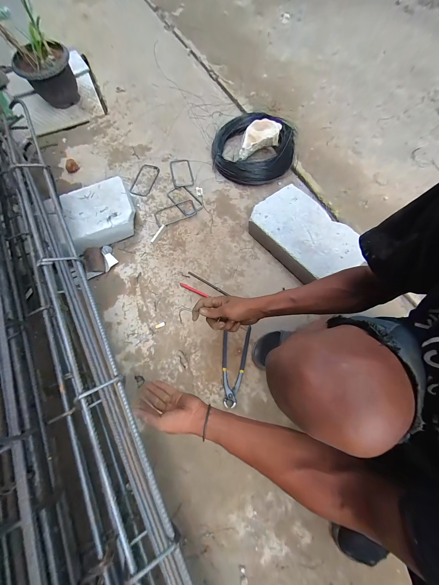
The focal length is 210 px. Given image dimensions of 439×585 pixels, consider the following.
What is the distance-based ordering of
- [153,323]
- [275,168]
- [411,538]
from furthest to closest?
1. [275,168]
2. [153,323]
3. [411,538]

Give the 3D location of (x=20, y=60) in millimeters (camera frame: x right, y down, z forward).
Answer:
(-741, -861, 787)

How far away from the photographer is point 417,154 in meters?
0.788

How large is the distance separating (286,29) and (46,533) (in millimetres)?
1887

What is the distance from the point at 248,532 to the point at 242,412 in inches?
9.03

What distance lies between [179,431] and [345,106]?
1.248 meters

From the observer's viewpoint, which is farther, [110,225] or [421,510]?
[110,225]

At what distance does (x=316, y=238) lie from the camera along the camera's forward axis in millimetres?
611

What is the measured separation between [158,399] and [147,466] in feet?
0.506

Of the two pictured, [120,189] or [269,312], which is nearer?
[269,312]

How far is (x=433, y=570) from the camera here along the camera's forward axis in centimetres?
17.1

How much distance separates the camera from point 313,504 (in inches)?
10.54

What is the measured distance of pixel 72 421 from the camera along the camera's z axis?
36.5 cm

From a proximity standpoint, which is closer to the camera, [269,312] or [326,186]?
[269,312]

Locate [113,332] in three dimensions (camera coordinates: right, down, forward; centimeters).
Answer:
(-30.5, 11.4, 60.8)

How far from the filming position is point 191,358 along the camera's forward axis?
22.99 inches

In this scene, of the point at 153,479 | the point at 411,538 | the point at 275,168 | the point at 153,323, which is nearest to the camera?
the point at 411,538

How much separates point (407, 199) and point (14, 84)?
5.492ft

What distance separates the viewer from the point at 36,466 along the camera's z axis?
34.5cm

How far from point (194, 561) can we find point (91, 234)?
83.5 cm

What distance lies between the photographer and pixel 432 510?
201 mm

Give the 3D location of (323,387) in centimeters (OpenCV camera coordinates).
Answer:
(8.9, 8.1, 18.1)

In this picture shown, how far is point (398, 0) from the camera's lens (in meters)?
1.087
